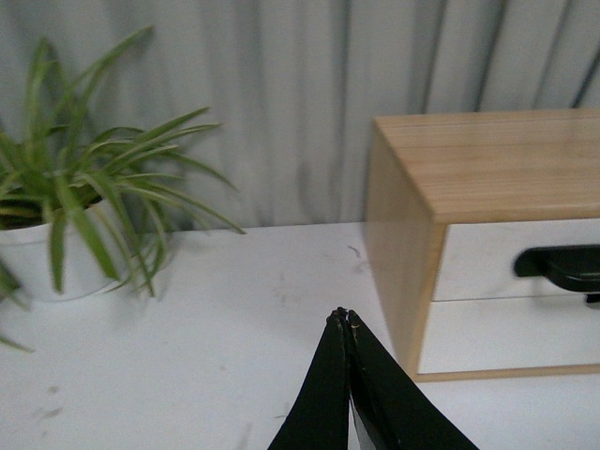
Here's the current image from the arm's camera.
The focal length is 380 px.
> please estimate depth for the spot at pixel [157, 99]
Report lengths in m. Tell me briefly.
The spot at pixel [157, 99] sits 0.528 m from the camera.
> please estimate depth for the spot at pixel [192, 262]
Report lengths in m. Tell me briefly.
The spot at pixel [192, 262] sits 0.575 m from the camera.
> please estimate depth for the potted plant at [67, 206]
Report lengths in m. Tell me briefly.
The potted plant at [67, 206] sits 0.422 m from the camera.
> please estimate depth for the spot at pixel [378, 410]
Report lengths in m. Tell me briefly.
The spot at pixel [378, 410] sits 0.067 m from the camera.
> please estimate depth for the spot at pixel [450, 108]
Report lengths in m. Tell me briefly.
The spot at pixel [450, 108] sits 0.542 m from the camera.
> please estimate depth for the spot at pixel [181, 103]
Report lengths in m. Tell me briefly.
The spot at pixel [181, 103] sits 0.528 m from the camera.
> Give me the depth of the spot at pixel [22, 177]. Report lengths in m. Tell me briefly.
Looking through the camera, the spot at pixel [22, 177] is about 0.447 m away.
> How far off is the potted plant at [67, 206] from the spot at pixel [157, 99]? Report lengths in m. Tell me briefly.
The spot at pixel [157, 99] and the potted plant at [67, 206] are 0.200 m apart.
